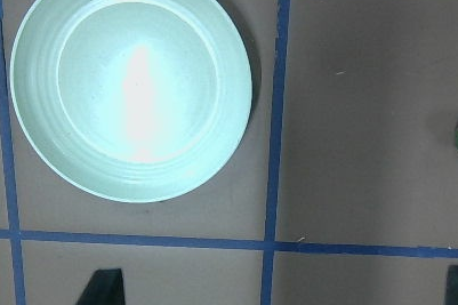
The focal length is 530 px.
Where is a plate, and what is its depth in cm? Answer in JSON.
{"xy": [130, 75], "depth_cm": 44.8}
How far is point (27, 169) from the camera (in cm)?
48.1
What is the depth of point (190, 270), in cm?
50.6
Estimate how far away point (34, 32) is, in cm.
42.6
